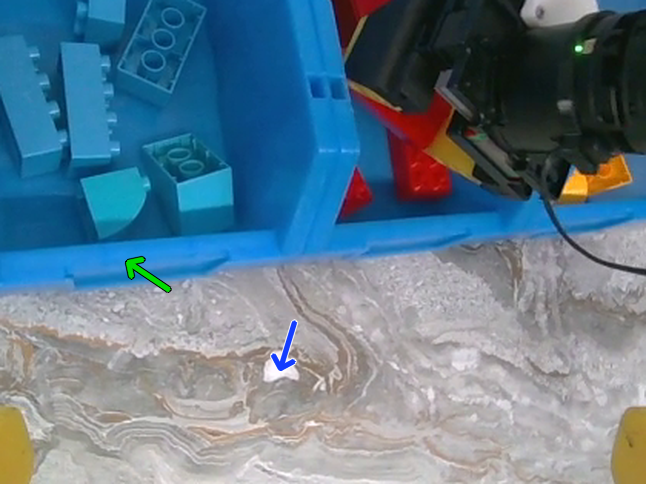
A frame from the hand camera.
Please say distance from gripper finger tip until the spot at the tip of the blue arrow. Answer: 260 millimetres.
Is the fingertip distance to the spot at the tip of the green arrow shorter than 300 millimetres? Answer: Yep.
